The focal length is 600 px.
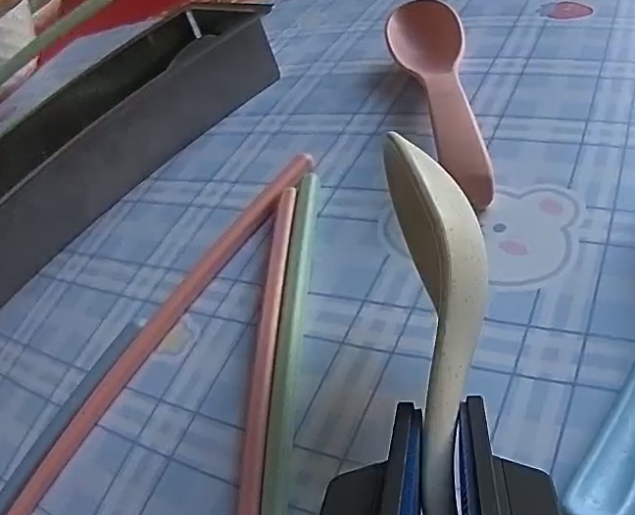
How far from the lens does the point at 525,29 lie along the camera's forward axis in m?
0.278

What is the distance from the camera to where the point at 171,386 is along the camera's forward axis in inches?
7.34

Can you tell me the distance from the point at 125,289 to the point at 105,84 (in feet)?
0.537

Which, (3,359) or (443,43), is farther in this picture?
(443,43)

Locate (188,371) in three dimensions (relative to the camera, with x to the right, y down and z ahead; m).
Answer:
(-0.042, 0.036, 0.189)

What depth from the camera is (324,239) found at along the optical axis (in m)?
0.211

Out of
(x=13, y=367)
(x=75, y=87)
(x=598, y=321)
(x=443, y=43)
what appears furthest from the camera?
(x=75, y=87)

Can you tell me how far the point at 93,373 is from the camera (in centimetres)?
20.0

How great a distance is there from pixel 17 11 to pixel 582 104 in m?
0.528

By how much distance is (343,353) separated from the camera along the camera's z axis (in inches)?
6.79

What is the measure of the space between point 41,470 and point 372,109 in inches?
7.78

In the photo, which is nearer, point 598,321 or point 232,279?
point 598,321

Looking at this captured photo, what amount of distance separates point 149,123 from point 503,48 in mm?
172

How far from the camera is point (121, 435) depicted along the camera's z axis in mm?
179

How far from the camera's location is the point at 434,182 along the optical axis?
133mm

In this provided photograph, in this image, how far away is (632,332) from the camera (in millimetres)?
143

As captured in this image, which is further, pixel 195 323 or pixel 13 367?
pixel 13 367

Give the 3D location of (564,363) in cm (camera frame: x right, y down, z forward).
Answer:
(6.3, 2.7, 14.4)

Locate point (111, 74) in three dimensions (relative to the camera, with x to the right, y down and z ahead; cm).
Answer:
(-12.6, -10.7, 33.7)

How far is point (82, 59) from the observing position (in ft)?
1.670

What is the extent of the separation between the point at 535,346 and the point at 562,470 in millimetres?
37

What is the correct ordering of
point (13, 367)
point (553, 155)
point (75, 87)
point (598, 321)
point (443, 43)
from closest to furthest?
point (598, 321)
point (553, 155)
point (13, 367)
point (443, 43)
point (75, 87)

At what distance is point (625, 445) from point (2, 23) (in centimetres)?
58.8
